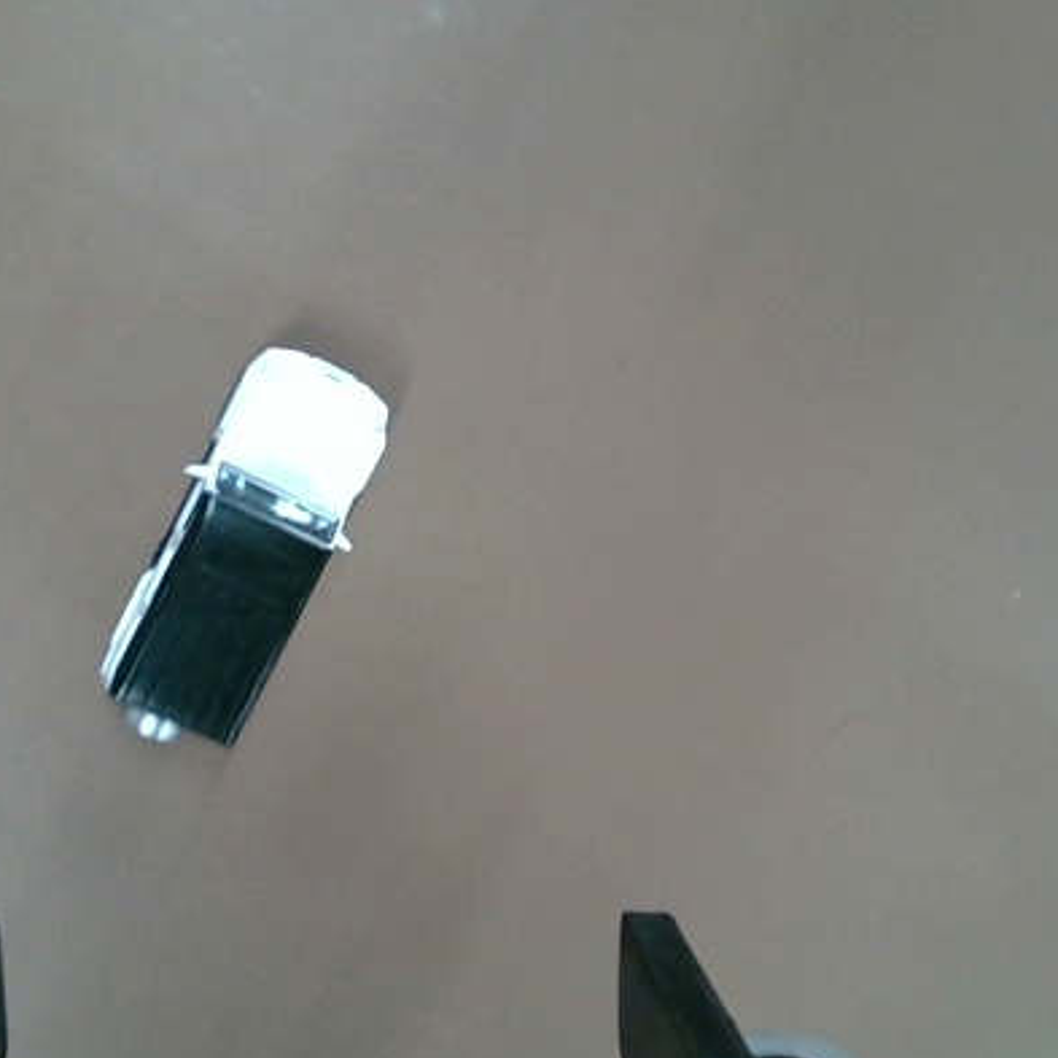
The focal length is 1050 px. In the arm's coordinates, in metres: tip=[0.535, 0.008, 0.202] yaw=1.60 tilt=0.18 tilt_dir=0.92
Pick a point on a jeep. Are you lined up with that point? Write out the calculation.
Jeep: pixel (249, 547)
Going straight down, the gripper lands at: (273, 635)
Gap right in the picture ≈ -0.007 m
Gap up in the picture ≈ 0.028 m
Picture right, in the arm's axes = (cos(yaw), sin(yaw)) = (cos(1.60), sin(1.60)) = (-0.029, 1.000)
Picture up, in the arm's axes = (-sin(yaw), cos(yaw)) = (-1.000, -0.029)
Move = gap right × picture right + gap up × picture up = -0.007 × (-0.029, 1.000) + 0.028 × (-1.000, -0.029) = (-0.028, -0.008) m
Goal = tip + move = (0.535, 0.008) + (-0.028, -0.008) = (0.507, 0.000) m
Distance to move = √((-0.028)² + (-0.008)²) = 0.029 m
Lined up (within 0.02 m)? 0.029 ≥ 0.02, so no
